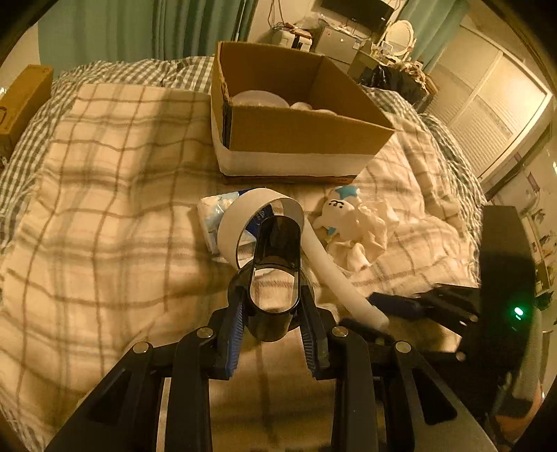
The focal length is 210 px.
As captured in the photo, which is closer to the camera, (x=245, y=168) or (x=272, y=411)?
(x=272, y=411)

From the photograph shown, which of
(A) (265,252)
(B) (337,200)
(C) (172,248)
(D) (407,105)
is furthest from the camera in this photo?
(D) (407,105)

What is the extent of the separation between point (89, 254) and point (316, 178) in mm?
267

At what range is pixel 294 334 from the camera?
0.171 meters

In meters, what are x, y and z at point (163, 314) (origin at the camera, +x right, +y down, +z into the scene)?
(-0.092, 0.070, 0.154)

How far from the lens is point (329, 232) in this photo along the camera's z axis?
0.776 ft

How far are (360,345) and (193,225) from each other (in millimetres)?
179

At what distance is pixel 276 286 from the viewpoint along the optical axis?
0.621ft

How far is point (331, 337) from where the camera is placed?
7.4cm

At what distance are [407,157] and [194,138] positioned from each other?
39.2 cm

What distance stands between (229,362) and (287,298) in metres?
0.124

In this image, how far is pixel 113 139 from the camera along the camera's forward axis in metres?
0.211

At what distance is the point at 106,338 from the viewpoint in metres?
0.129

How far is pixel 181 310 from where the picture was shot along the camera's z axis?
160 mm

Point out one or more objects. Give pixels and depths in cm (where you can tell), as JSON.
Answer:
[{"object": "long handle", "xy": [334, 274], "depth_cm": 18.6}, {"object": "blue-and-white packet", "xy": [216, 212], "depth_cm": 18.8}, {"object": "open cardboard box", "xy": [299, 136], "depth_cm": 18.0}, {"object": "brown box", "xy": [21, 101]}, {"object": "black glossy scoop-shaped container", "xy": [274, 274]}]

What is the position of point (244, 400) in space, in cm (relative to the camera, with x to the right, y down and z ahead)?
(-2.3, 13.8, 13.4)

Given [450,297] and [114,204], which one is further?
[114,204]

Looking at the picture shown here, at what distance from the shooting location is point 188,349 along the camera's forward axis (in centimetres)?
6.5
